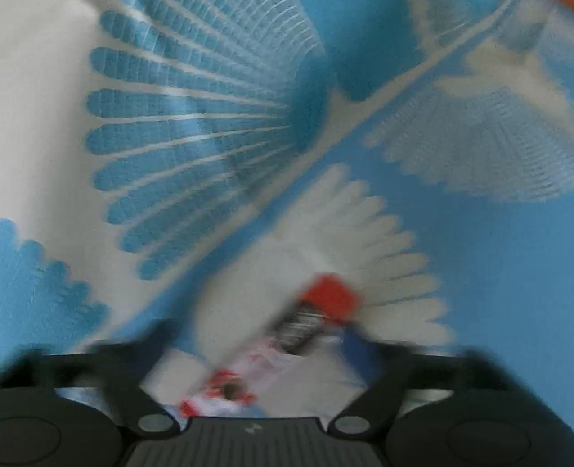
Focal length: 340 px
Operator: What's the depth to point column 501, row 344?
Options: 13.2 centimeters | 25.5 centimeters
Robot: 13.2 centimeters
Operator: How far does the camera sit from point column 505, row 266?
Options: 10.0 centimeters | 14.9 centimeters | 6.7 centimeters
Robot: 14.9 centimeters
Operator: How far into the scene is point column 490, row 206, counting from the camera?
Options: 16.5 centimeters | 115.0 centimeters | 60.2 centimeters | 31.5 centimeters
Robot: 16.5 centimeters
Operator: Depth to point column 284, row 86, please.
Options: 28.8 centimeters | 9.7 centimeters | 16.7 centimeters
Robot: 16.7 centimeters
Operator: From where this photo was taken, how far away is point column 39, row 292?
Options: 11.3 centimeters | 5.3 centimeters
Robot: 11.3 centimeters
